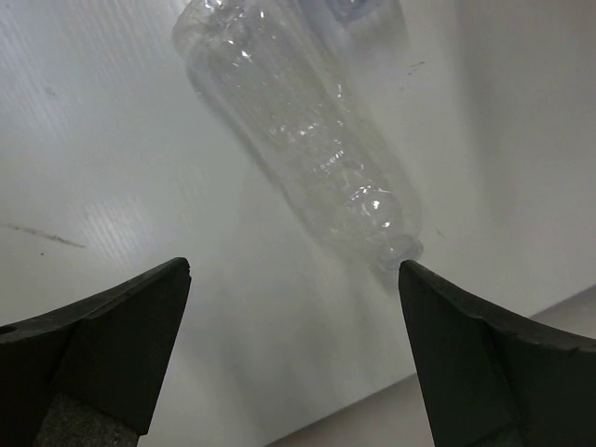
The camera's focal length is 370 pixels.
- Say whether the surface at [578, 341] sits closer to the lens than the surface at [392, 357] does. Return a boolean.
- True
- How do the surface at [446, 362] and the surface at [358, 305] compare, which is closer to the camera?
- The surface at [446, 362] is nearer.
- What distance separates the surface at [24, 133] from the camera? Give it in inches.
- Around 8.4 in.
